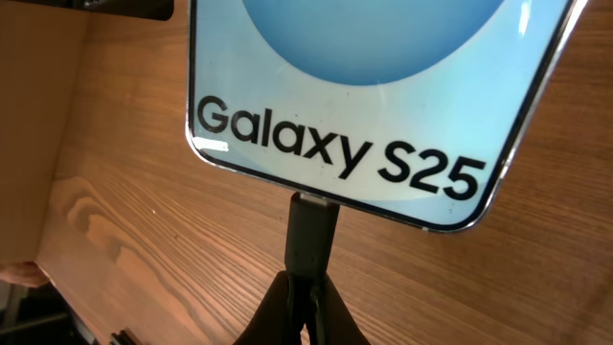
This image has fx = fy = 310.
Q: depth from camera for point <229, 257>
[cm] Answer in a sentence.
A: In this image, the depth of point <229, 257> is roughly 38.2 centimeters.
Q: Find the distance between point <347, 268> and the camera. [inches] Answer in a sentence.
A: In this image, the depth of point <347, 268> is roughly 11.8 inches.
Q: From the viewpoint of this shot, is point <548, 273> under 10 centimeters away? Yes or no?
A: no
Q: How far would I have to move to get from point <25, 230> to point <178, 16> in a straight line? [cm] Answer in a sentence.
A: Point <25, 230> and point <178, 16> sit about 59.3 centimeters from each other.
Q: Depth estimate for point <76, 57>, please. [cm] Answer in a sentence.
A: The z-distance from the camera to point <76, 57> is 66.7 centimeters.
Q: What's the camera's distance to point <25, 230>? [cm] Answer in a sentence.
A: Along the camera's viewing axis, point <25, 230> is 68.3 centimeters out.
